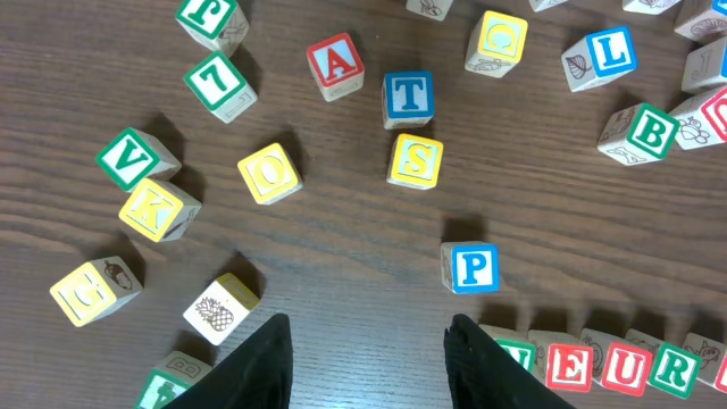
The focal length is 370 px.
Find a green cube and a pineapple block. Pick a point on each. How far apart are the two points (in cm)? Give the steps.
Green cube: at (134, 158), depth ≈ 22.7 cm
Pineapple block: at (225, 302), depth ≈ 22.8 cm
Offset across the image ≈ 10.6 cm
Depth offset = 22.8 − 22.7 = 0.1 cm
Straight-line distance = √(offset across the image² + depth offset²) = √(10.6² + 0.1²) = 10.6 cm
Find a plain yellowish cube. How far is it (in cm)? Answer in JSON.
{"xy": [102, 285], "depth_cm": 22.4}
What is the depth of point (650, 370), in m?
0.241
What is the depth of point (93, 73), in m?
0.257
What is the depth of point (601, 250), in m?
0.272
